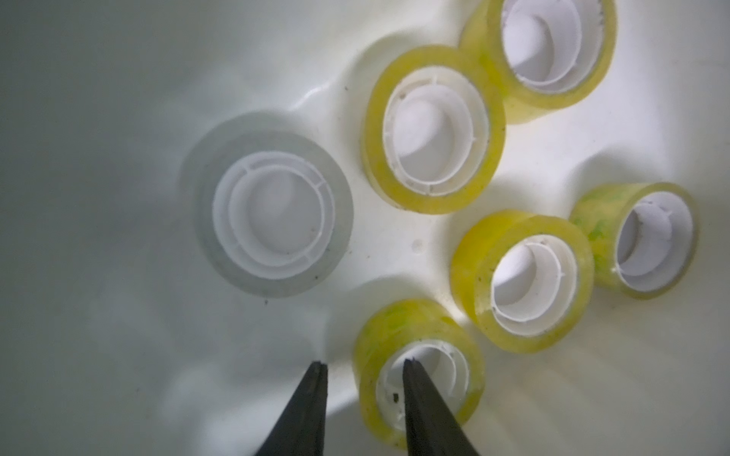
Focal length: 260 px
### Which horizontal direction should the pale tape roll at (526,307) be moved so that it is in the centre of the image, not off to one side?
Left.

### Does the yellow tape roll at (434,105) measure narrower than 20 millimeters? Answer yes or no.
No.

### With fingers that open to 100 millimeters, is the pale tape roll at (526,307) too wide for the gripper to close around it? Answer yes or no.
No.

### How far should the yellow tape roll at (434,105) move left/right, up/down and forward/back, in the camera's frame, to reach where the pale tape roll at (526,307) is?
Right 44 millimeters, down 76 millimeters, forward 14 millimeters.

